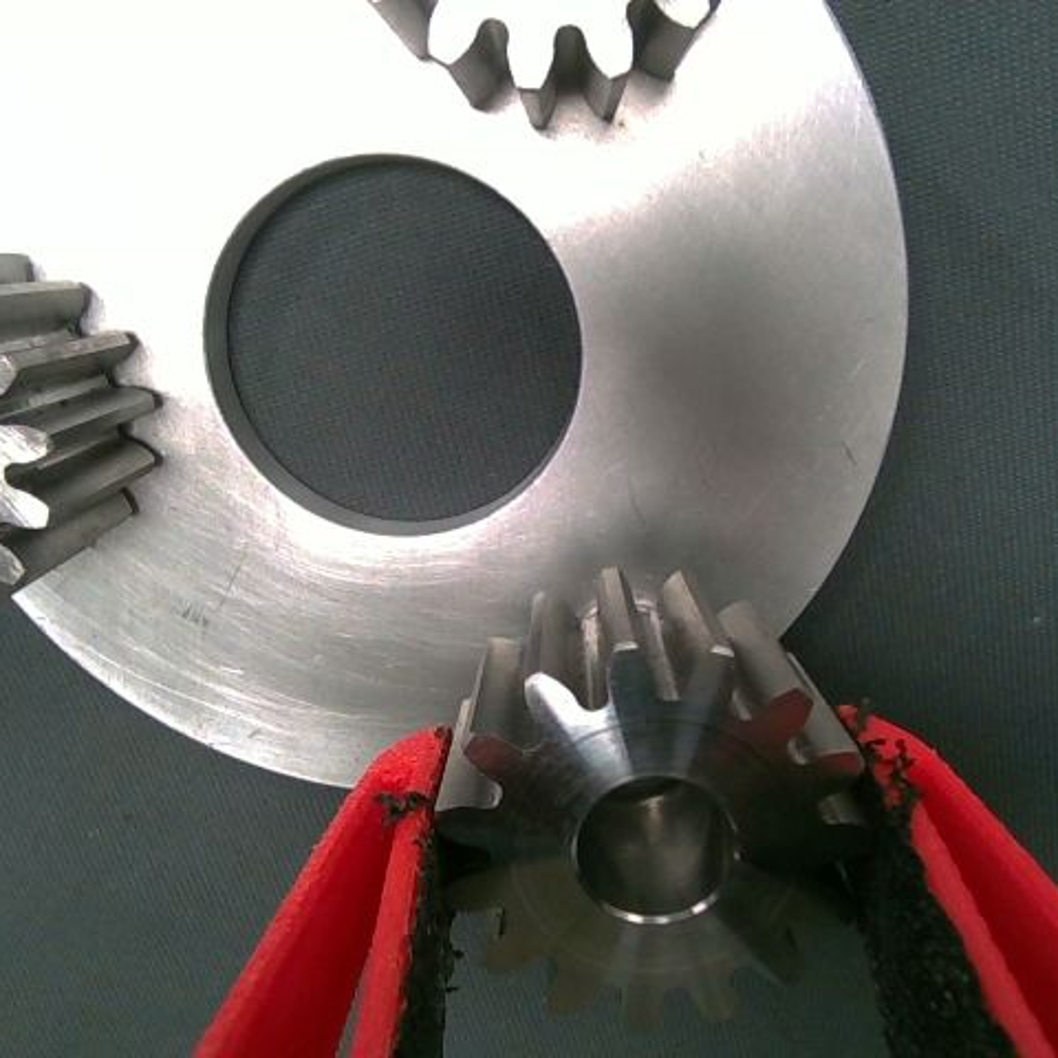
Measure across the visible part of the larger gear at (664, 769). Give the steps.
True size ≈ 4.1 cm
Edges: (551, 969), (753, 612)
Size in pixels = √((753 - 551)² + (969 - 612)²) = 410 px
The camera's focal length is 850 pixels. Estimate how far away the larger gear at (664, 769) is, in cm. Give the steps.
Depth = focal length · true size / size in pixels = 850 · 4.1 / 410 = 8.5 cm
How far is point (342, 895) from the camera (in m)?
0.073
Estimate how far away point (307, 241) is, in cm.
11.7
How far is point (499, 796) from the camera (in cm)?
7.8
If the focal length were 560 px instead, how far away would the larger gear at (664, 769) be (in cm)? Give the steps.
Depth = focal length · true size / size in pixels = 560 · 4.1 / 410 = 5.6 cm
